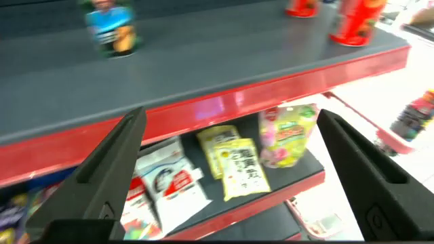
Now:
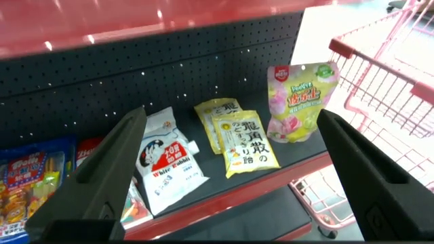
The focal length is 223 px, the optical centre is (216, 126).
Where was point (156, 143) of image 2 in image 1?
[166, 171]
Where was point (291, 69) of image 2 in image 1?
[279, 111]
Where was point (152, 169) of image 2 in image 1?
[164, 195]
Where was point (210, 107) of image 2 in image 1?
[211, 134]
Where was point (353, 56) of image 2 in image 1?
[332, 98]
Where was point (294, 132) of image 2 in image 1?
[283, 160]
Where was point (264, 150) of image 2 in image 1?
[256, 176]
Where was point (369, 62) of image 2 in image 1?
[345, 105]
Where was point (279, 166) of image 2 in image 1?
[270, 190]
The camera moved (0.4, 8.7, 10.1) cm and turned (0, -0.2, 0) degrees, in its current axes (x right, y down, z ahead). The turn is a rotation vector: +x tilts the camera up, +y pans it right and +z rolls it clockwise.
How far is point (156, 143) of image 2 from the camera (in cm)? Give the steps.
Same point in image 1: (166, 171)
Lens distortion: small
Without the rotation = (166, 171) rotated by (0, 0.2, 0) degrees = (167, 171)
Parallax in y = 171 - 143 = 28 px
Pixels from centre = 171 - 126 = 45 px
Depth = (focal length * move down - pixels from centre * move ahead) / parallax = (223 * 8.7 - 45 * 10.1) / 28 = (1940.1 - 454.5) / 28 = 1485.6 / 28 = 53.1 cm
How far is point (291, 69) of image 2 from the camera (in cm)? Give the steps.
Same point in image 1: (279, 111)
Lens distortion: small
Without the rotation = (279, 111) rotated by (0, 0.2, 0) degrees = (280, 111)
Parallax in y = 111 - 69 = 42 px
Pixels from centre = 111 - 126 = -15 px
Depth = (focal length * move down - pixels from centre * move ahead) / parallax = (223 * 8.7 - (-15) * 10.1) / 42 = (1940.1 - (-151.5)) / 42 = 2091.6 / 42 = 49.8 cm
